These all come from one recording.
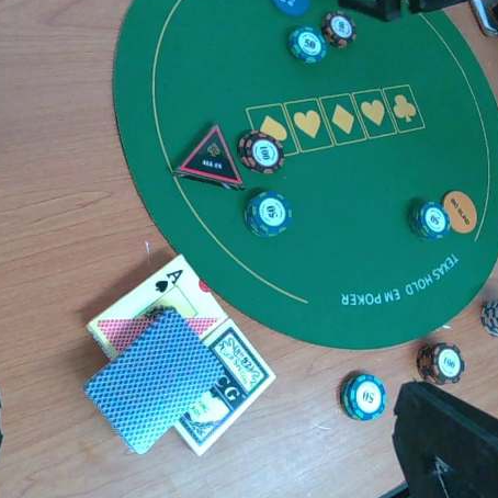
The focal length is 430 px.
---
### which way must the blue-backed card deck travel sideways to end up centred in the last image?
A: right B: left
A

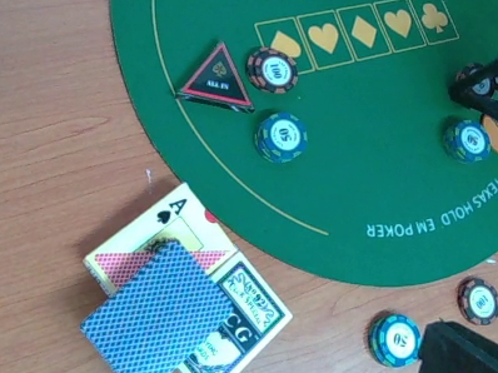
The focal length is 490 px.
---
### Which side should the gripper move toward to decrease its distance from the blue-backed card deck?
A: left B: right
A

